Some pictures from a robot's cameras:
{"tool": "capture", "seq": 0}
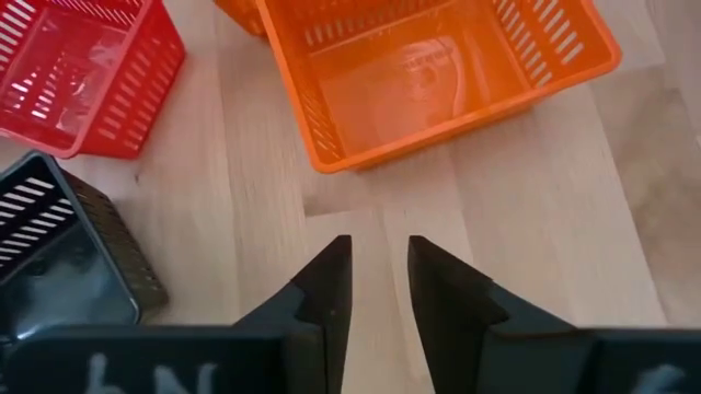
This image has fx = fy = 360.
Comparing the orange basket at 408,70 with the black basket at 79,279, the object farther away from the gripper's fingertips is the black basket.
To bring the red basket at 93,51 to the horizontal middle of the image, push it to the right.
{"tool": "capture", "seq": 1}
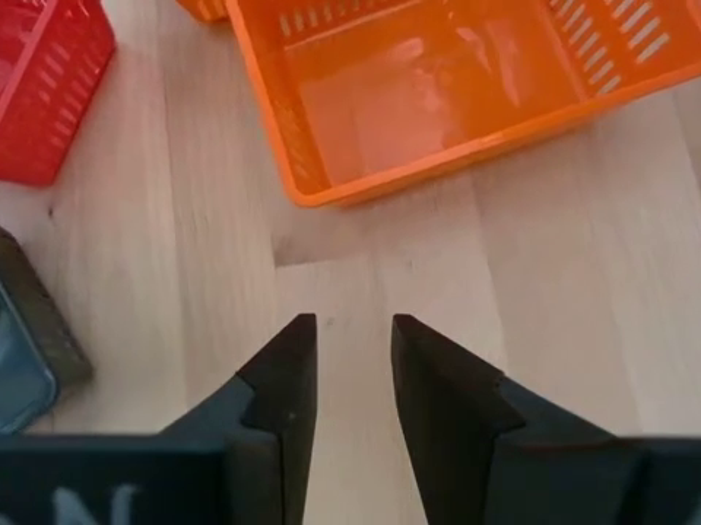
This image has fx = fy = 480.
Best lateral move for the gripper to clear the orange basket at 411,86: left.
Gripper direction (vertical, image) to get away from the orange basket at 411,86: down.
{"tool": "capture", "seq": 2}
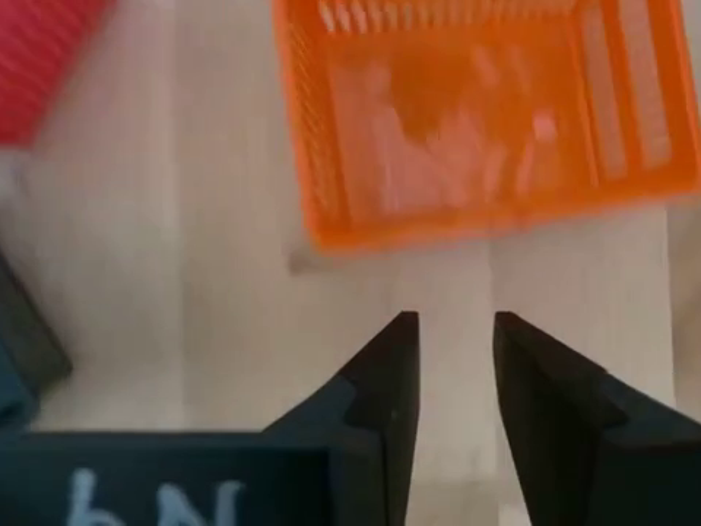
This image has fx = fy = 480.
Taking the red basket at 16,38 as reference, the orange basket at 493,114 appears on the right side in the photo.
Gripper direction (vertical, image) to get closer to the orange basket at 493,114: up.
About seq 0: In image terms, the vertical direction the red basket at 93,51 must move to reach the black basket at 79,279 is down.
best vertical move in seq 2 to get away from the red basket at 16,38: down
